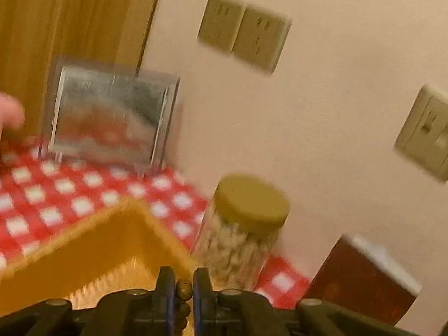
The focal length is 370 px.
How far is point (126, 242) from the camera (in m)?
0.388
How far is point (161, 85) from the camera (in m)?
0.600
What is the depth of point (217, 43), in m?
0.572
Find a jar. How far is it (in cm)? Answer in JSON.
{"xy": [245, 214], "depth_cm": 39.2}
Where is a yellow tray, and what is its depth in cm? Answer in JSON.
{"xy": [120, 248], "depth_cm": 38.6}
